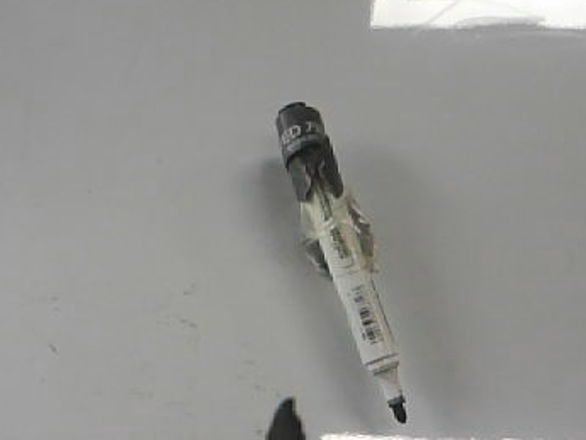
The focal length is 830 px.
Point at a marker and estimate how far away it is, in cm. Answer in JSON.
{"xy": [338, 240], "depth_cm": 33.5}
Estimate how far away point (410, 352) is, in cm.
35.0
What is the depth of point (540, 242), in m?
0.36
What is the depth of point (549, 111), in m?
0.37
